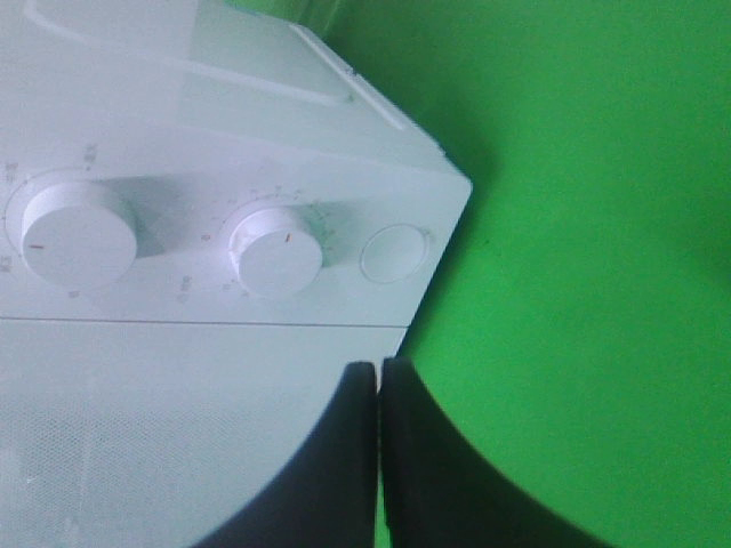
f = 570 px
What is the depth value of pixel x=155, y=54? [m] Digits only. 0.259
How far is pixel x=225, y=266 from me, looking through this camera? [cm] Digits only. 24.4
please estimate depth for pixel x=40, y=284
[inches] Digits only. 8.7
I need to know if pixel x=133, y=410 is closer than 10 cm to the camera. No.
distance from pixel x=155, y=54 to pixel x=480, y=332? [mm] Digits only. 198
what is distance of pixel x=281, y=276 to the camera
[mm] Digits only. 238
